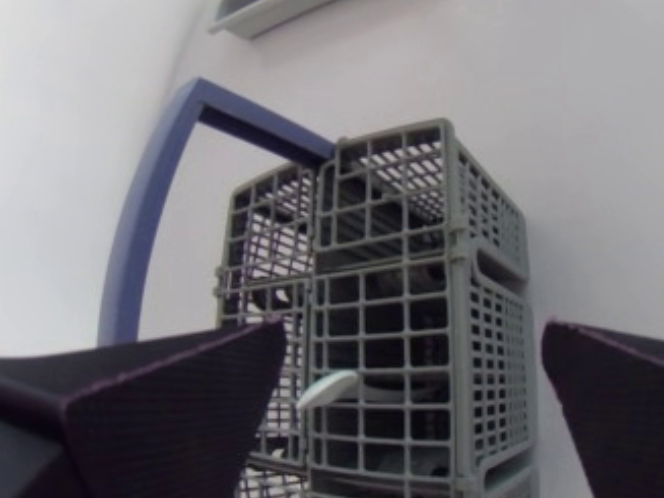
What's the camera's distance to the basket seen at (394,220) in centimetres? 20.4
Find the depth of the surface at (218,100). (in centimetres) 17.5
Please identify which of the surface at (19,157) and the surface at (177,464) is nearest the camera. surface at (177,464)
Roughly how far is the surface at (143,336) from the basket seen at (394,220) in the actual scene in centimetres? 45.1
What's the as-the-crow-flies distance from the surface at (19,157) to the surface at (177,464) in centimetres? 63.8
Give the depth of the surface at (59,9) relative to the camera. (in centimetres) 56.1
